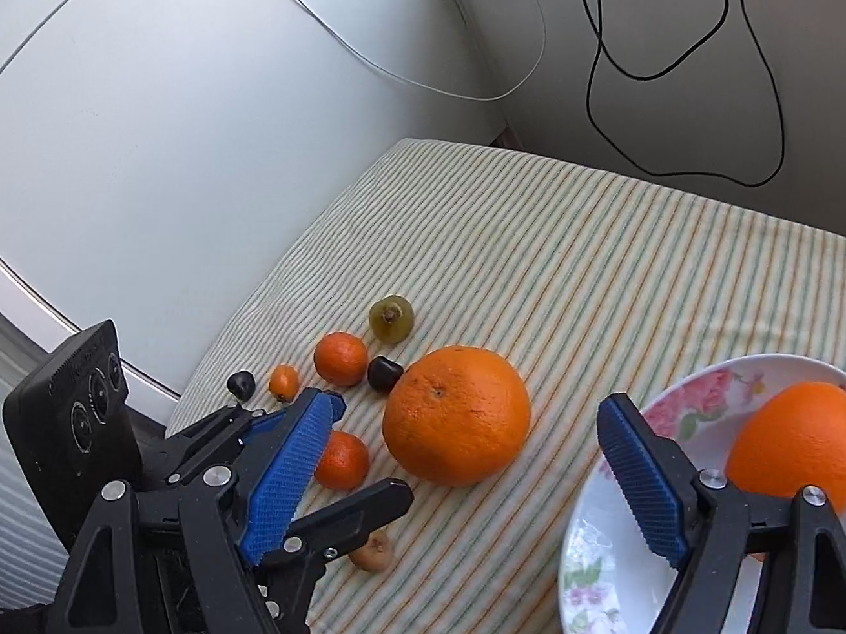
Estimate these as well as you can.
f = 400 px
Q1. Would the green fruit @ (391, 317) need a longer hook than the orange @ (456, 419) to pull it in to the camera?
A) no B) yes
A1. B

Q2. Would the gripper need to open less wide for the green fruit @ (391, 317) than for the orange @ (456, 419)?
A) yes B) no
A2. A

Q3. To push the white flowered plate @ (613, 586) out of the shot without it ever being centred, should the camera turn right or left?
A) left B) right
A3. A

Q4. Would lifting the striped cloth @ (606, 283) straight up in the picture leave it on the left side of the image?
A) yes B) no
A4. B

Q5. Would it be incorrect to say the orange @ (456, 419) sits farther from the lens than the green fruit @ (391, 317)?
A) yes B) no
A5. A

